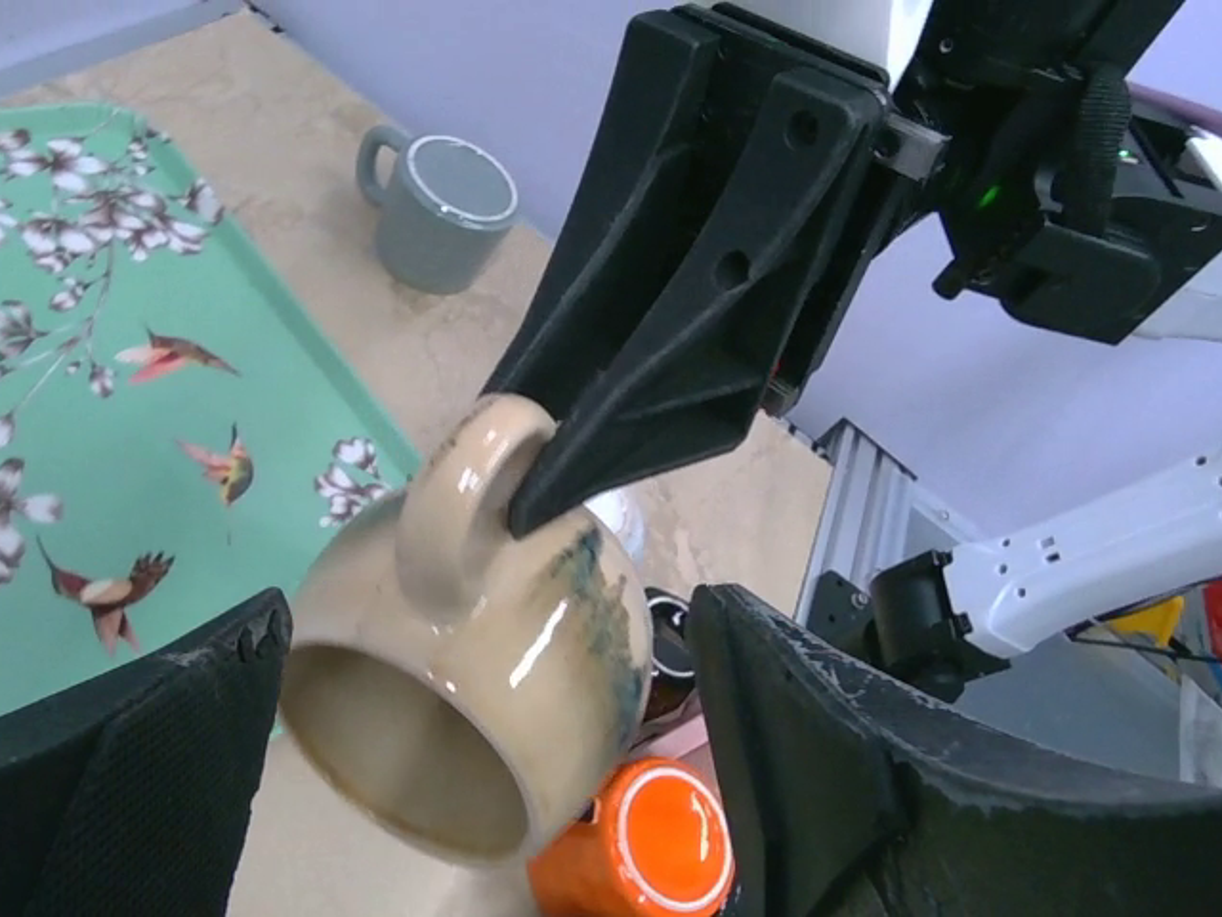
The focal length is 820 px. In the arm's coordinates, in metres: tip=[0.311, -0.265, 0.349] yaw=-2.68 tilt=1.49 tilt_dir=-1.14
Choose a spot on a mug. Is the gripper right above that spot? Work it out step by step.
Mug: at (491, 652)
Where the gripper would land: (426, 691)
Offset right in the picture: about 0.013 m
Offset up in the picture: about 0.009 m
Picture right, in the arm's axes = (cos(yaw), sin(yaw)) = (cos(-2.68), sin(-2.68)) = (-0.895, -0.445)
Picture up, in the arm's axes = (-sin(yaw), cos(yaw)) = (0.445, -0.895)
Move = offset right * picture right + offset up * picture up = 0.013 * (-0.895, -0.445) + 0.009 * (0.445, -0.895) = (-0.008, -0.014) m
New position = tip + move = (0.311, -0.265) + (-0.008, -0.014) = (0.303, -0.279) m
Length of the move = sqrt((-0.008)^2 + (-0.014)^2) = 0.016 m
Lined up (within 0.02 m)? 0.016 < 0.02, so yes
